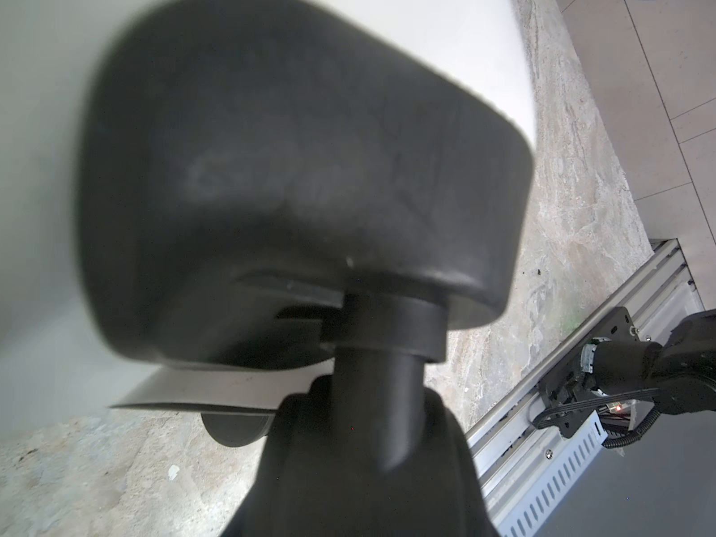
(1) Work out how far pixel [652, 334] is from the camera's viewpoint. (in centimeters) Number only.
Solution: 46.6
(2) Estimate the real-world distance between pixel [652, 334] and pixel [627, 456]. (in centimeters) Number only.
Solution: 18.1
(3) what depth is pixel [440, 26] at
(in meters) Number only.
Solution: 0.045
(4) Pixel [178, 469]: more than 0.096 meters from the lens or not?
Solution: Yes
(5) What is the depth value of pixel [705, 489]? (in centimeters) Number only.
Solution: 46.0
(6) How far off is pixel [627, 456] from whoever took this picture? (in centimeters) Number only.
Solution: 40.3
